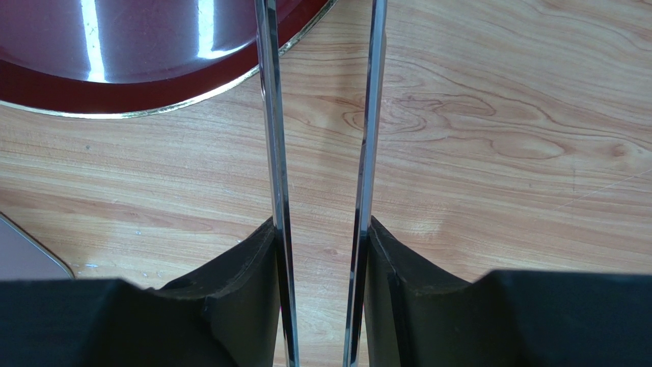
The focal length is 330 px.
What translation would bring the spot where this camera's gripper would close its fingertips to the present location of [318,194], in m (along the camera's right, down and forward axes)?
(-0.001, -0.009, 0.057)

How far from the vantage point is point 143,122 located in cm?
18.3

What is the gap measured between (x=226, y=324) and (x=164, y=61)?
0.148m

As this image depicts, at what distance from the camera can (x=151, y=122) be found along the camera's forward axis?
183mm

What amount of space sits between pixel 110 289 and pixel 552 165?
227 mm

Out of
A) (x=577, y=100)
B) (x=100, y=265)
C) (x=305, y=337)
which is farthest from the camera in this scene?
(x=305, y=337)

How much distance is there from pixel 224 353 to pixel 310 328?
0.743 ft

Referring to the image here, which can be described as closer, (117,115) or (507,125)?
(117,115)

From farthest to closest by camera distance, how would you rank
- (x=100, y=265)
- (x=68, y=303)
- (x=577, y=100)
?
(x=100, y=265) > (x=577, y=100) > (x=68, y=303)

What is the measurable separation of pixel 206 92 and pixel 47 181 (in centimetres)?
13.8

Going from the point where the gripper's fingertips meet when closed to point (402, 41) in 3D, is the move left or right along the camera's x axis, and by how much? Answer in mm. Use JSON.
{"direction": "right", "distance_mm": 40}

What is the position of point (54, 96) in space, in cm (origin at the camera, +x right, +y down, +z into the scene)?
(-12.9, -4.2, 15.7)

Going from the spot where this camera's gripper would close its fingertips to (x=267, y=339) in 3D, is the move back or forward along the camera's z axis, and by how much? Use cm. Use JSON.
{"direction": "back", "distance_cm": 4.7}

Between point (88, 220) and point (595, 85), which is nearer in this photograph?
point (595, 85)

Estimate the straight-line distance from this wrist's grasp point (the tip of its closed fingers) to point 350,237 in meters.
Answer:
0.079

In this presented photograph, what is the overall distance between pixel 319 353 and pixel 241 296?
0.831 feet

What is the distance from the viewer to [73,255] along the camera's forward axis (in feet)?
0.770

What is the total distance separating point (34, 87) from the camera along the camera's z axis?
6.21 inches

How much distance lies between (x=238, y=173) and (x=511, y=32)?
0.163 metres

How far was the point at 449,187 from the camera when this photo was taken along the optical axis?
20.3 cm

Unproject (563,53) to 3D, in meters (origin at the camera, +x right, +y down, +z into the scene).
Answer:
(0.121, -0.065, 0.163)

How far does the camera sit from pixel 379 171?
0.647 feet

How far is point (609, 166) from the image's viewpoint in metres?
0.194

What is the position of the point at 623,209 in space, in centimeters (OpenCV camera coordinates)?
(19.5, 1.8, 20.9)

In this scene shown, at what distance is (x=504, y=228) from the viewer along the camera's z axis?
0.218m

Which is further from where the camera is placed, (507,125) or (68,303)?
(507,125)

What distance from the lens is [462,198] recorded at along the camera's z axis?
206 millimetres
